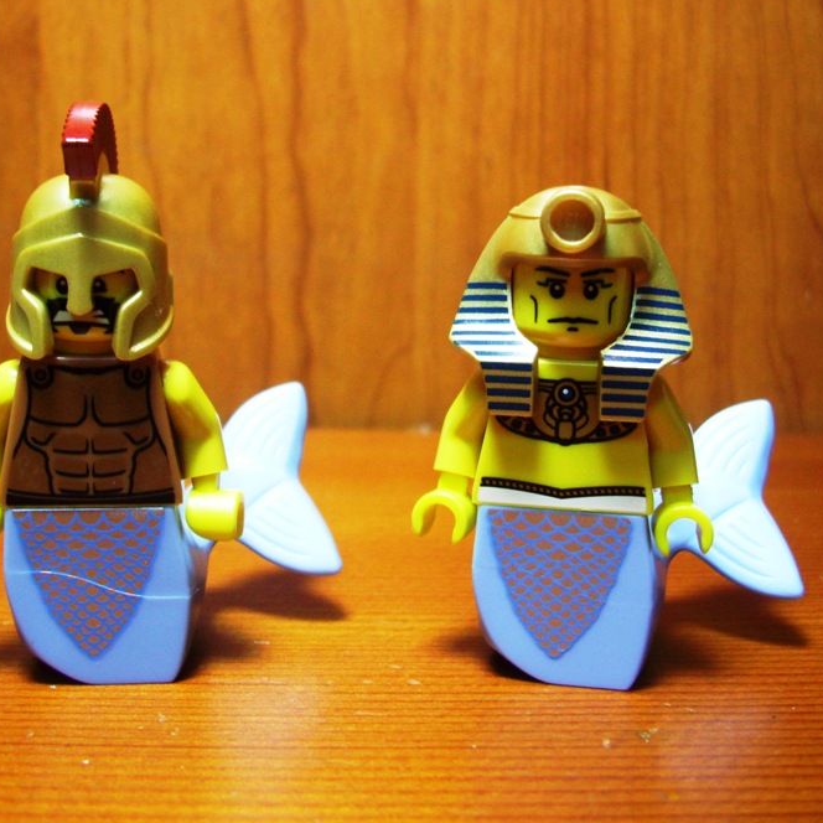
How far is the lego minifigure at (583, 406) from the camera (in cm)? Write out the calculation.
Endpoints: (525, 200), (795, 597)
True span: about 4.4 cm
Span in pixels = sqrt((795 - 525)^2 + (597 - 200)^2) = 480 px
Focal length: about 1170 px
Depth = focal length * true span / span in pixels = 1170 * 4.4 / 480 = 10.7 cm
